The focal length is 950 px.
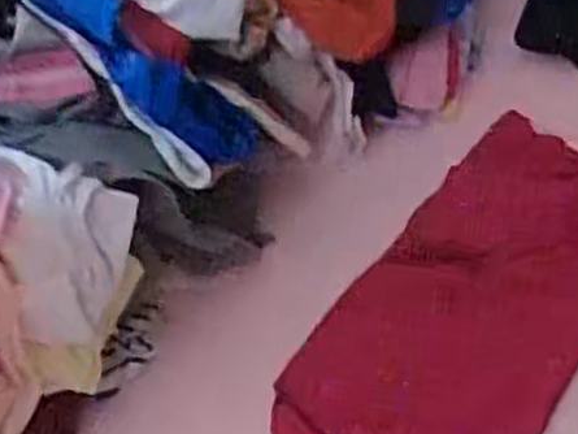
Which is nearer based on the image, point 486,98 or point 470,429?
point 470,429

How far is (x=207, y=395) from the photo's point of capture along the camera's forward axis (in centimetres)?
80.5

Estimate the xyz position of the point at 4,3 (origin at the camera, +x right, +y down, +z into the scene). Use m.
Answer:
(-0.239, -0.180, 0.813)

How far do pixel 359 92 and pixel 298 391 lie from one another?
0.957ft

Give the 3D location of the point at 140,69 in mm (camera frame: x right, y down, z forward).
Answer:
(-115, -115, 750)

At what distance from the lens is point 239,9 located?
809mm

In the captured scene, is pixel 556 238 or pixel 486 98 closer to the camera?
pixel 556 238

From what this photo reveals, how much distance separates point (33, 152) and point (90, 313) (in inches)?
5.21

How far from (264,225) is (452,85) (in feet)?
0.83

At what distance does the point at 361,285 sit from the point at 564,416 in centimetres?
19.6

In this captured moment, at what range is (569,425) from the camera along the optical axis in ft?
2.43

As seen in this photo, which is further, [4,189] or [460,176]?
[460,176]

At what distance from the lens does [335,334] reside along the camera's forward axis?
786mm

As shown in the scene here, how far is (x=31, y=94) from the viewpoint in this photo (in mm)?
728

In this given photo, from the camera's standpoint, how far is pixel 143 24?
77.4 cm

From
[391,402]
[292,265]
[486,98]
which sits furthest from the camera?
[486,98]

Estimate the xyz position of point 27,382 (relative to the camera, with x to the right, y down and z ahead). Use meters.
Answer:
(-0.192, 0.122, 0.709)

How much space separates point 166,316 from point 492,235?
29.2 cm

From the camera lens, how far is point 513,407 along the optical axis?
0.76 meters

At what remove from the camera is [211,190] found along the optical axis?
79.7 cm

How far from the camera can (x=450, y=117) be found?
0.94 metres

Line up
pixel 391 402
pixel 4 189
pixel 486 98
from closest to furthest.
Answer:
pixel 4 189
pixel 391 402
pixel 486 98

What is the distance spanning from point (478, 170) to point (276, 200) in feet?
0.62
